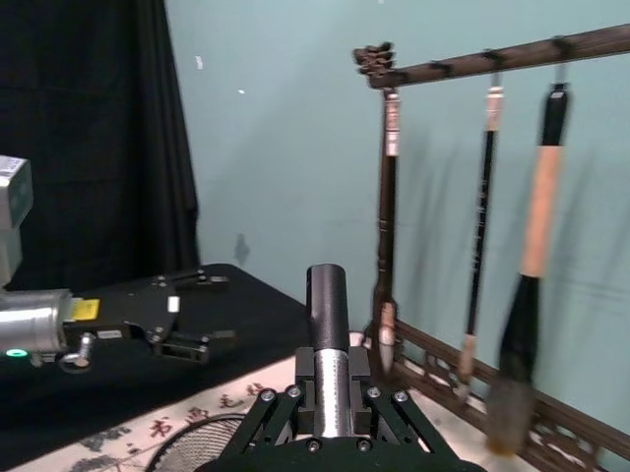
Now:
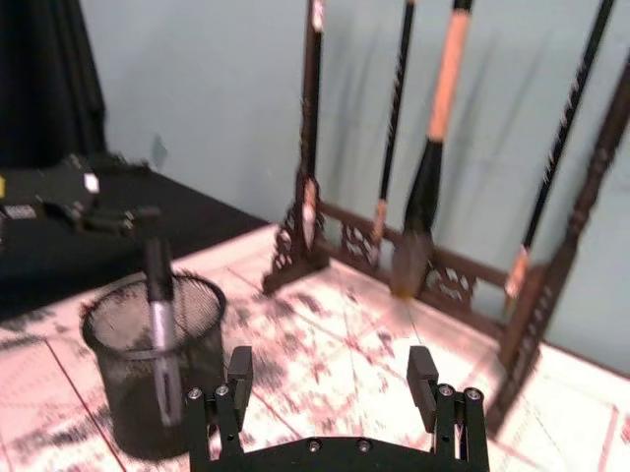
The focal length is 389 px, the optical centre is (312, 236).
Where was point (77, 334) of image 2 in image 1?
[146, 460]
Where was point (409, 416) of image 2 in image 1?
out of view
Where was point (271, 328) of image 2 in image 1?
hidden
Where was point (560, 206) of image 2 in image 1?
out of view
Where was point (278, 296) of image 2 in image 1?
hidden
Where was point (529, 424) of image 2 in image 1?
out of view
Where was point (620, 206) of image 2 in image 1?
out of view
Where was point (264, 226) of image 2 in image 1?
hidden
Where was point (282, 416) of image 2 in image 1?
out of view
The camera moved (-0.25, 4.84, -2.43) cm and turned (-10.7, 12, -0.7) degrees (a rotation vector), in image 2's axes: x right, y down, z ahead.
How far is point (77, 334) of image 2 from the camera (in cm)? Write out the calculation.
Match in image 1: (146, 460)
Lens distortion: small
Corrected for the turn = (146, 460) rotated by (10.7, -12, 0.7) degrees = (57, 389)
Disparity in y = 389 − 334 = 55 px
Pixels from centre = 389 − 236 = 153 px
Depth = (focal length × move down − pixels from centre × move ahead) ÷ disparity = (389 × 4.84 − 153 × (-2.43)) ÷ 55 = (1882.76 − (-371.79)) ÷ 55 = 2254.55 ÷ 55 = 41.0 cm
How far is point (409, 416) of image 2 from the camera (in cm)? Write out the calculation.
Match in image 1: out of view, so can't triangulate
Depth ≈ 32.3 cm
